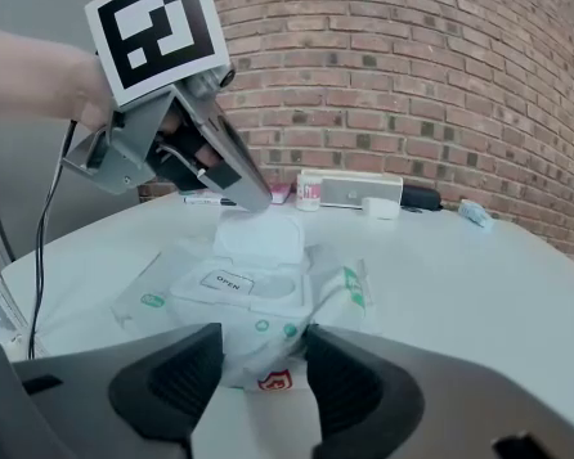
<question>How far from the camera would you say the spot at (x=137, y=223) is?</question>
<answer>0.330m</answer>
<question>Which is farther away in this picture, the spot at (x=305, y=172) or the spot at (x=256, y=325)?</question>
<answer>the spot at (x=305, y=172)</answer>
<question>closer to camera: the spot at (x=333, y=145) or the spot at (x=216, y=211)?</question>
<answer>the spot at (x=216, y=211)</answer>
<question>How far is the spot at (x=216, y=211) to the spot at (x=256, y=325)?</question>
<answer>0.332m</answer>
<question>How far does the spot at (x=212, y=356) lie from the point of view of this shot?</question>
<answer>0.092m</answer>
<question>How far from the camera would you say the spot at (x=121, y=107) is?</question>
<answer>0.074m</answer>
<question>need distance the spot at (x=333, y=145) to the spot at (x=305, y=172)</question>
<answer>0.174m</answer>
